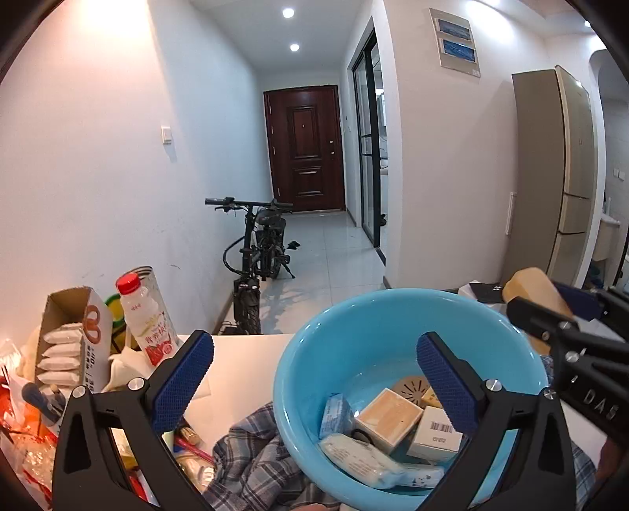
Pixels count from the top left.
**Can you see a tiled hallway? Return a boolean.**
True

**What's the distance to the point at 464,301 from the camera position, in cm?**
29.3 cm

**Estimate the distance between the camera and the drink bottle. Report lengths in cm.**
28.9 cm

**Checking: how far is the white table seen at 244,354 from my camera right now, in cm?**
40.2 cm

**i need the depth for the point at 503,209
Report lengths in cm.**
131.1 cm

